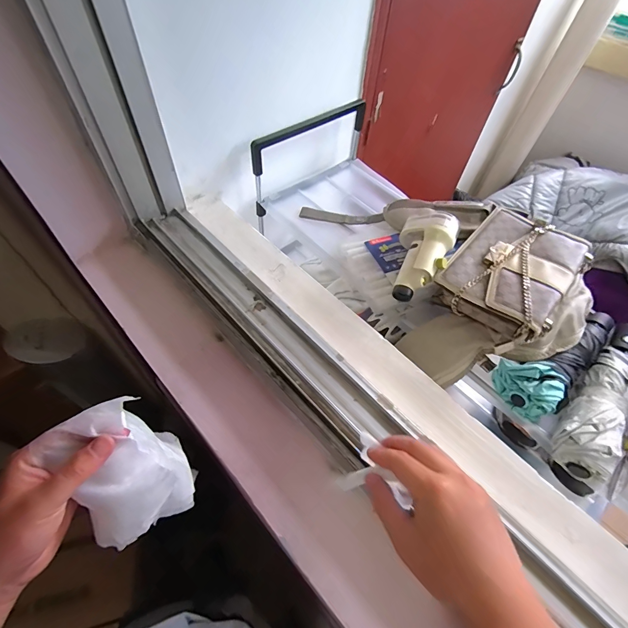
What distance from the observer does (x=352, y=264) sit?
0.615 m

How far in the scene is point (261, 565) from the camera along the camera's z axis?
1.014 metres

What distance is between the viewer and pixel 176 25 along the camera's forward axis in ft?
1.484

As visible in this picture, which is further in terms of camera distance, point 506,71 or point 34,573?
point 506,71

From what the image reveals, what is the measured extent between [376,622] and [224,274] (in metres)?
0.441

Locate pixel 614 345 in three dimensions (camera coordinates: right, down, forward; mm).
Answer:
(457, 48, 533)

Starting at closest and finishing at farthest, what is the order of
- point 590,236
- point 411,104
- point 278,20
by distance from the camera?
point 278,20, point 411,104, point 590,236

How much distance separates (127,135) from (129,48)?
0.348 feet

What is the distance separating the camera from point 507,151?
4.926 feet

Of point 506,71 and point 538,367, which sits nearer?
point 538,367

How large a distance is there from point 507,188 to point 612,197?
0.349 meters

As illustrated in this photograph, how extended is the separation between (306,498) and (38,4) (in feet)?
1.894

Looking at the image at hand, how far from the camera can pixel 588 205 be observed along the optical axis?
1300 millimetres

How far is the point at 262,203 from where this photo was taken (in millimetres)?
713

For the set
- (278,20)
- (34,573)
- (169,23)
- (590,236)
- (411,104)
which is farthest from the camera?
(590,236)

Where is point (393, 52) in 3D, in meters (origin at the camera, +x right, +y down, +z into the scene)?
(0.175, -0.573, 0.768)

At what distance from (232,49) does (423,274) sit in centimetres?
44.7

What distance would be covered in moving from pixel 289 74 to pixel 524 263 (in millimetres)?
509

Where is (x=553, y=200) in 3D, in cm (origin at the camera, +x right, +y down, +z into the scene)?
(90.4, -42.9, 131.9)

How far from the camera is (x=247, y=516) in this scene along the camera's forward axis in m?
1.061

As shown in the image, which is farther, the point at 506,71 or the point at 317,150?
the point at 506,71

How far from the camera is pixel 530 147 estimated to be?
1460 millimetres

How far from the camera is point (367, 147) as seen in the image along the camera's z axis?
0.942 meters
